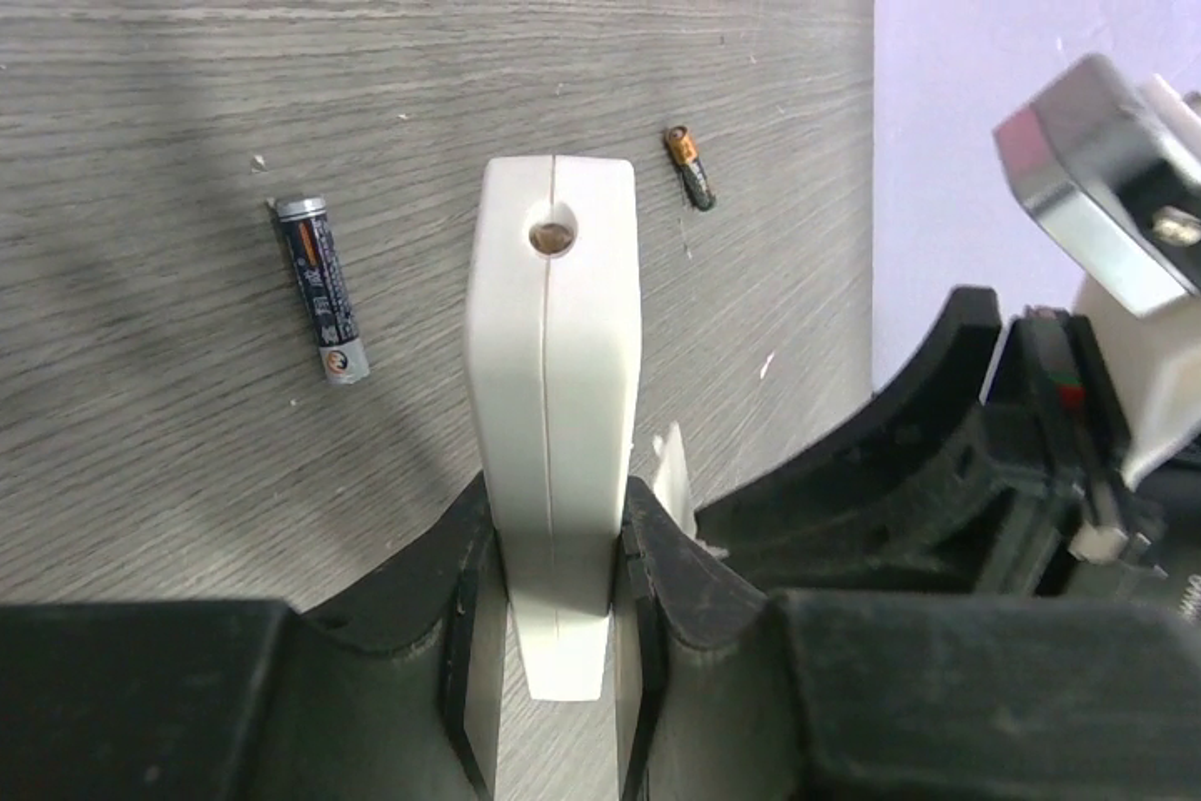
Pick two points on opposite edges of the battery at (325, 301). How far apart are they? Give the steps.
Actual size ≈ 4.2 cm
Edge pixels: (297, 197), (347, 383)
Apparent size = √((347 - 297)² + (383 - 197)²) = 193 px
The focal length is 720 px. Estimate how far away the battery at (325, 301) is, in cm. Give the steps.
Depth = focal length × actual size / apparent size = 720 × 4.2 / 193 = 15.7 cm
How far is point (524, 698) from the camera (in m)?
0.251
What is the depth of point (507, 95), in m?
0.217
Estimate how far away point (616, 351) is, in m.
0.081
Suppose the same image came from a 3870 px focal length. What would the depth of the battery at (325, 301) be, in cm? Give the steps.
Depth = focal length × actual size / apparent size = 3870 × 4.2 / 193 = 84.2 cm
